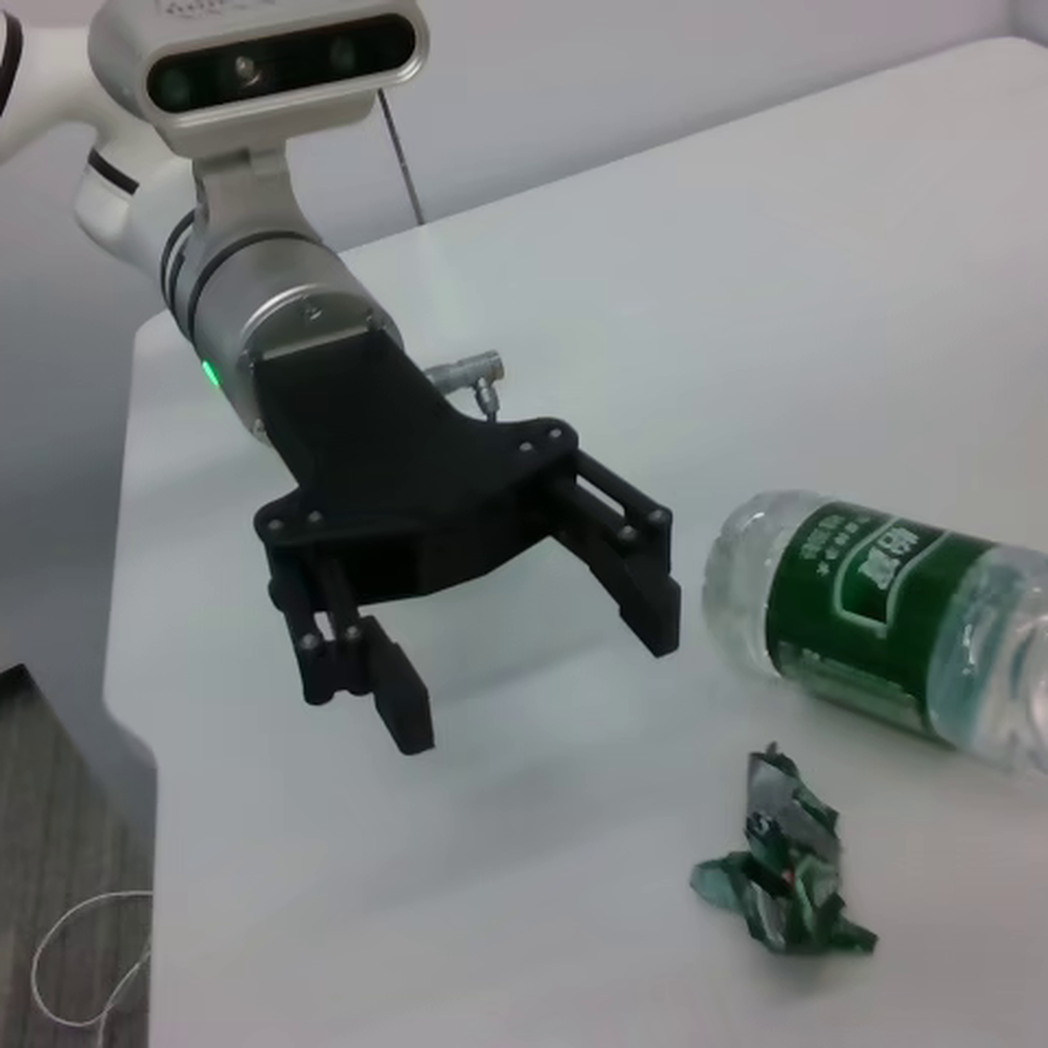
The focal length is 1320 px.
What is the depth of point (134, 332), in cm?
88.3
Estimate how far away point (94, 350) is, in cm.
88.7
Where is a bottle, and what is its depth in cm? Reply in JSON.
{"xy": [1003, 653], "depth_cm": 35.8}
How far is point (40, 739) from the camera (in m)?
1.803
